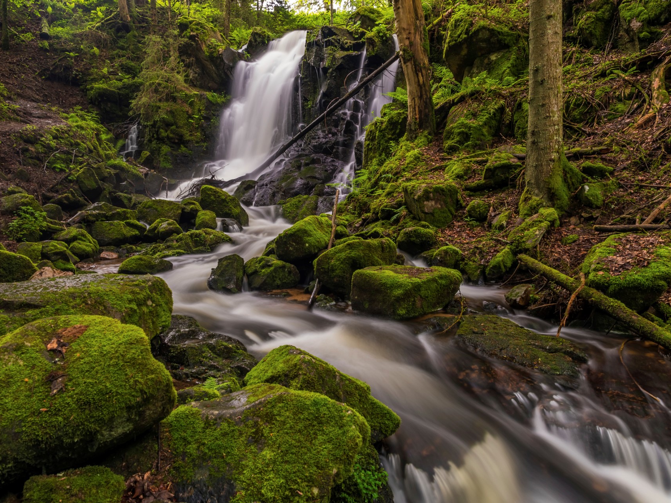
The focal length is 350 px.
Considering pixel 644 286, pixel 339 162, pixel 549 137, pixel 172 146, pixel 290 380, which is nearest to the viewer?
pixel 290 380

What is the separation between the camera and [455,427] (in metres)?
3.49

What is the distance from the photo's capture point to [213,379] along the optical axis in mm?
2977

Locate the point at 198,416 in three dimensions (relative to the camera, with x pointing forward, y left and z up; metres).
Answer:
(2.06, 0.81, -0.98)

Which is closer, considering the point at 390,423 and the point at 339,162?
the point at 390,423

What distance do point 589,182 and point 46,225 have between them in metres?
12.7

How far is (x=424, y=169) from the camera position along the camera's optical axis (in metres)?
9.44

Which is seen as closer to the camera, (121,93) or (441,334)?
(441,334)

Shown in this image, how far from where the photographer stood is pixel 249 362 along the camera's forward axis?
391 centimetres

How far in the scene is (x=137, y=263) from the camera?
7926mm

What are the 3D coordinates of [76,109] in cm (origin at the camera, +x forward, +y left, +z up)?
(1927, 1466, 800)

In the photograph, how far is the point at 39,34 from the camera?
22.2 meters

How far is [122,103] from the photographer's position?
21381 millimetres

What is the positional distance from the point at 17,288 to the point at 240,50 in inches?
1058

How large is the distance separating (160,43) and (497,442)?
25.6m

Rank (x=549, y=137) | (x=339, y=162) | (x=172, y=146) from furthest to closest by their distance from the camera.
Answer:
(x=172, y=146)
(x=339, y=162)
(x=549, y=137)

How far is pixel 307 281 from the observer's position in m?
7.68

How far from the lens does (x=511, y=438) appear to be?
3388mm

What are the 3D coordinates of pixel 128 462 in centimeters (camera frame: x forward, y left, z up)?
(182, 110, -112)

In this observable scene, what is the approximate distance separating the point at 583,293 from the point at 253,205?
42.2 feet

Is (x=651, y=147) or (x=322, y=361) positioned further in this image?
(x=651, y=147)

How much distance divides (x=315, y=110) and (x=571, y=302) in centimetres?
1839

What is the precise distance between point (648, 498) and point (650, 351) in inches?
72.0
